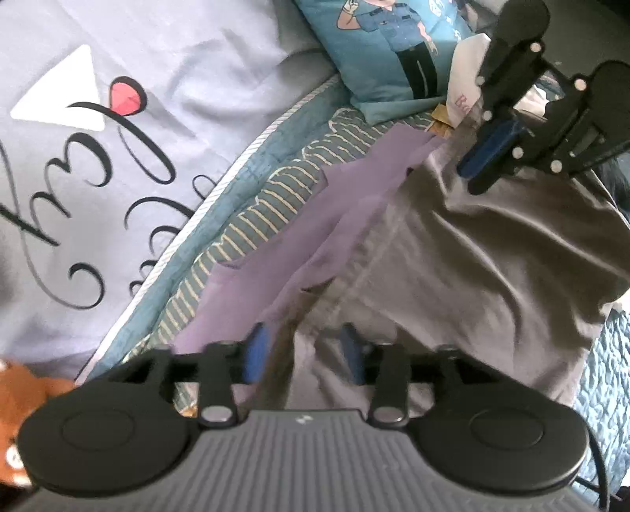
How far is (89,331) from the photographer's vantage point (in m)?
0.290

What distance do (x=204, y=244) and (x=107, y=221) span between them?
128mm

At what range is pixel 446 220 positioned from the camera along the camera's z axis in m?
0.189

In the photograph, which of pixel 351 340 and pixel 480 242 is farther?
pixel 480 242

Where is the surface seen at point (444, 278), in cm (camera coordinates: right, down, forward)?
(9.0, 1.5, 17.5)

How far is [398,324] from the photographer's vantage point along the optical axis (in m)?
0.173

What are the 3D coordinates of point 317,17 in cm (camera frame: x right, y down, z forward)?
(1.2, -28.4, 26.1)

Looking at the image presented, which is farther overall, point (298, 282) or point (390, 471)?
point (298, 282)

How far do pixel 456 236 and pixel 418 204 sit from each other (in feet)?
0.124

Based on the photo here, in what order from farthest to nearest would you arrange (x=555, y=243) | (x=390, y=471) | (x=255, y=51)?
(x=255, y=51) > (x=555, y=243) > (x=390, y=471)

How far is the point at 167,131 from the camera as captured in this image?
0.881ft

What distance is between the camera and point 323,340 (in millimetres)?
181

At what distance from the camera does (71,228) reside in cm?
25.7

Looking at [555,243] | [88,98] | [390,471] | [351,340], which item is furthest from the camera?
[88,98]

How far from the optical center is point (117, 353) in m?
0.275

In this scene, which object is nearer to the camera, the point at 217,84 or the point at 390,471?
the point at 390,471

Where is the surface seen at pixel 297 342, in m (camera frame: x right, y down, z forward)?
(-0.006, 0.057, 0.185)

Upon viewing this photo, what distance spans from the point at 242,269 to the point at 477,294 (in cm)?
18.4

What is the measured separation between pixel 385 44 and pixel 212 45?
227 mm

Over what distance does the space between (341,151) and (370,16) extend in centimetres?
20.9

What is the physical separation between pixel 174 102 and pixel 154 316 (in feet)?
0.790

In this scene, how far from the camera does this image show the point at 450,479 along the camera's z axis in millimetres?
35

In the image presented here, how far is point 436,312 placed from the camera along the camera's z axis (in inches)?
6.71
